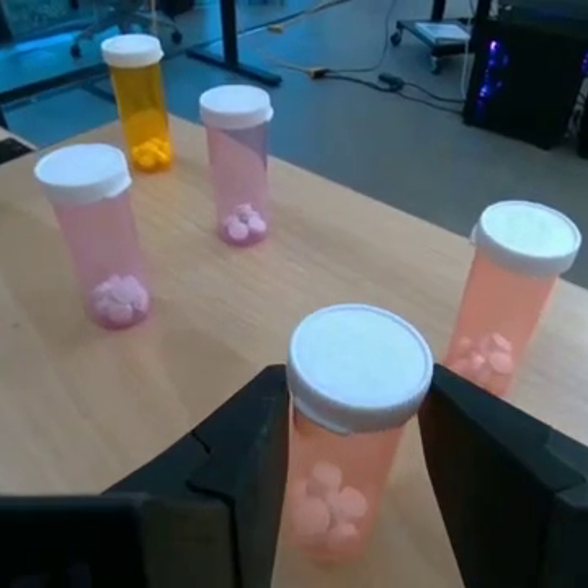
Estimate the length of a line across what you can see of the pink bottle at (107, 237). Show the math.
Physical size ~ 6.4 cm
Opposite edges: (72, 145), (139, 321)
Size in the image = sqrt((139 - 72)**2 + (321 - 145)**2) = 188 px
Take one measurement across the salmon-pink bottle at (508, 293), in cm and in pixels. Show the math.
Physical size ~ 2.4 cm
Opposite edges: (469, 273), (543, 311)
Size in the image = sqrt((543 - 469)**2 + (311 - 273)**2) = 83 px
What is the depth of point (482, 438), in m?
0.074
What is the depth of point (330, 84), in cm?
295.2
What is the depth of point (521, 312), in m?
0.145
